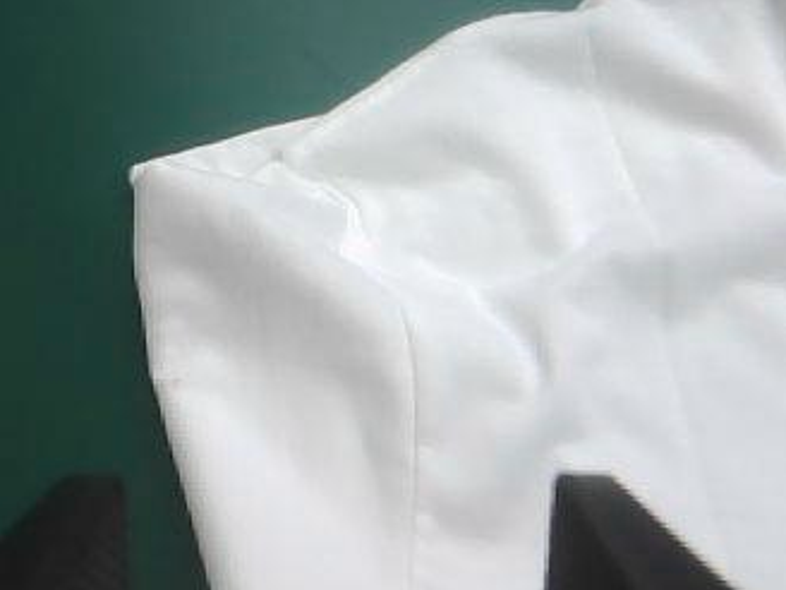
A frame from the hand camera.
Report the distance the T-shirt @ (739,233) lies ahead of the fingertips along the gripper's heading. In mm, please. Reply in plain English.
Still 230 millimeters.
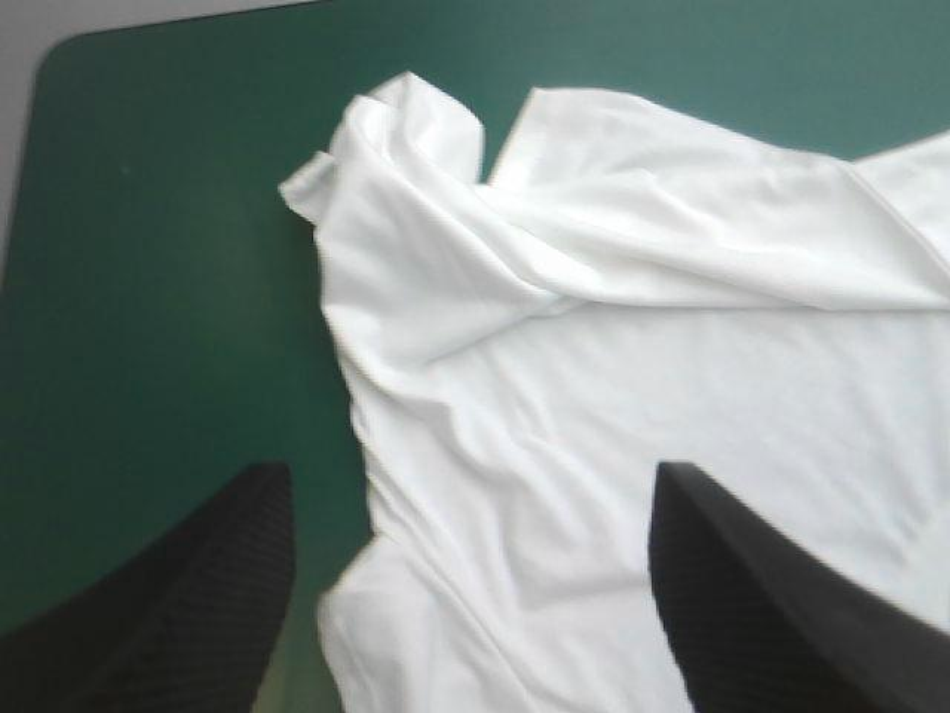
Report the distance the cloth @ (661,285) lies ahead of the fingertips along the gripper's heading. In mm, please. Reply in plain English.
Still 299 millimeters.
